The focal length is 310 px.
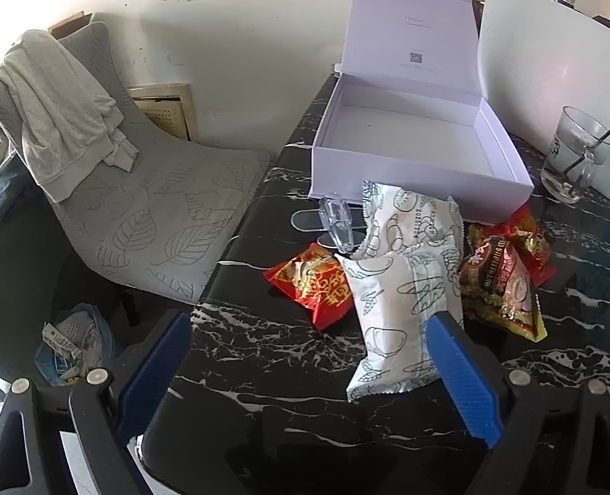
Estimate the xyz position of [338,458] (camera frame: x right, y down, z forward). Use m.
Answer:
(0.020, 0.134, 0.163)

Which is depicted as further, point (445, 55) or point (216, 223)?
point (216, 223)

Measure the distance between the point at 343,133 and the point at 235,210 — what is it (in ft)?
1.299

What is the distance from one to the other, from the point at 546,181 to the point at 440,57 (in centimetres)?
24.6

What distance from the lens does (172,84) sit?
784 millimetres

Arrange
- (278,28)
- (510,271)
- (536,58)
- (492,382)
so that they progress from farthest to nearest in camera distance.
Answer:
(278,28) > (536,58) > (510,271) > (492,382)

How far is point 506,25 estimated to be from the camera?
0.961 feet

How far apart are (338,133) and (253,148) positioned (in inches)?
22.58

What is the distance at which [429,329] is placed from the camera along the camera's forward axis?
10.9cm

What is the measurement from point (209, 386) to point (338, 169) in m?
0.213

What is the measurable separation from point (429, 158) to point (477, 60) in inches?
7.84

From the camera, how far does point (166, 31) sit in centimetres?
65.2

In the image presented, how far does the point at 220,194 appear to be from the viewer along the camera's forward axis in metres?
0.746

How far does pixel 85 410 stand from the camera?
0.054 metres

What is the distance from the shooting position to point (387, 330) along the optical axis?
169 mm

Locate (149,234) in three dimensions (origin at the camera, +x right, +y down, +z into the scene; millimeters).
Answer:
(-359, -25, 652)

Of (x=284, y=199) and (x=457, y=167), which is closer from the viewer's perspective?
(x=284, y=199)

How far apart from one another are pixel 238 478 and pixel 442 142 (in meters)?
0.433

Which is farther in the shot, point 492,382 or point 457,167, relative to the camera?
point 457,167

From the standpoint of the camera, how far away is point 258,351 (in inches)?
8.36

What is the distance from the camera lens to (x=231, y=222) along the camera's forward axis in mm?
689

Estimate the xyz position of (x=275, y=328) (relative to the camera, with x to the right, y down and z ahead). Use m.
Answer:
(-0.022, 0.060, 0.223)

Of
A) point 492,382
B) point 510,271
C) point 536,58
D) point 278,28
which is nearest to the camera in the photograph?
point 492,382
